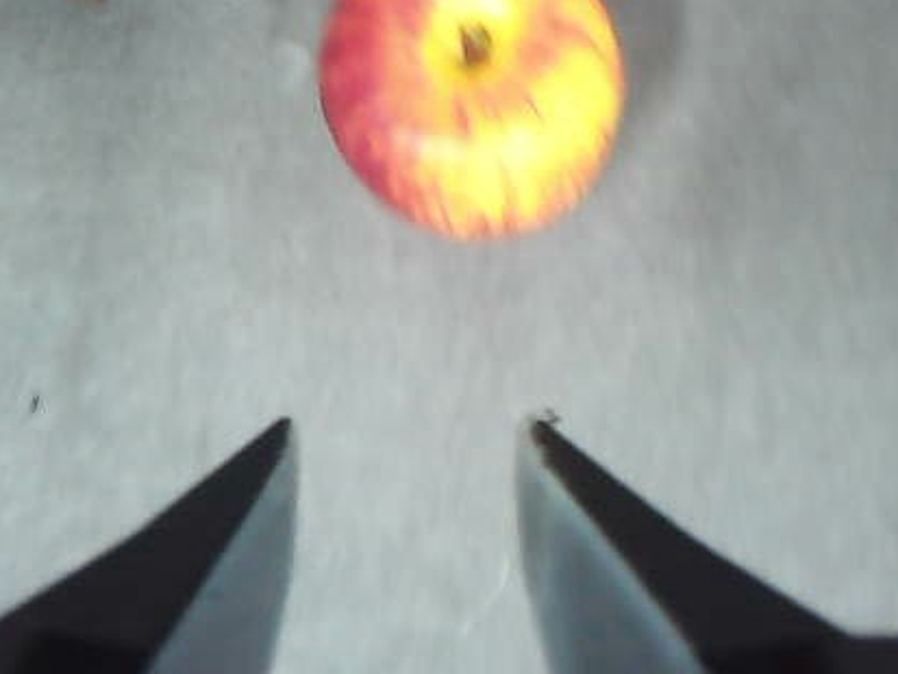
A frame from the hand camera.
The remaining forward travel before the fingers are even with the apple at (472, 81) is 10.8 centimeters.
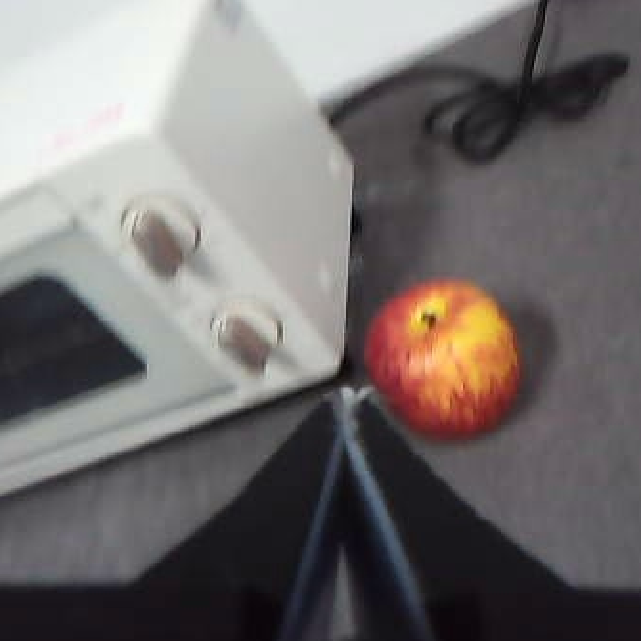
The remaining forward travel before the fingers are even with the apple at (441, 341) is 24.4 centimeters.
